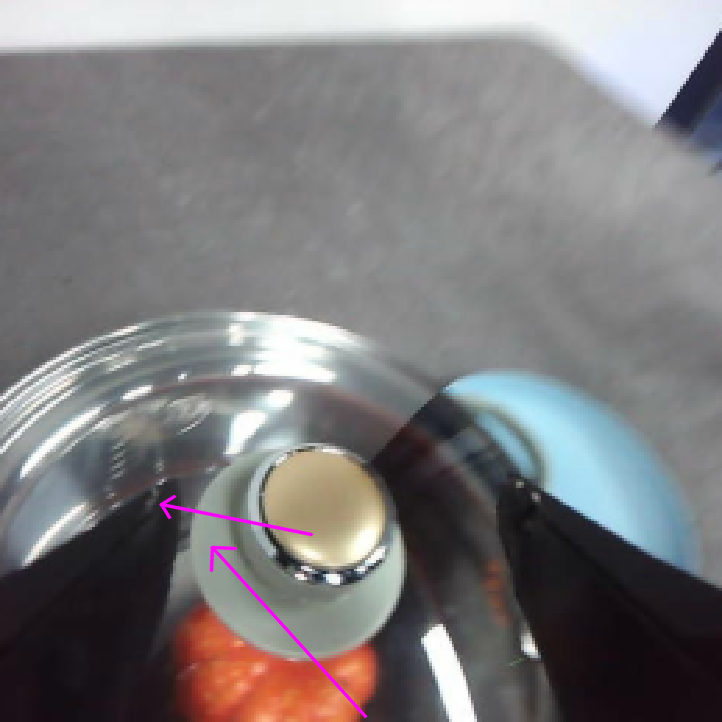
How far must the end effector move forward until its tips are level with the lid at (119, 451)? 0.15 m
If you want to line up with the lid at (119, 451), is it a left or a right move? Left
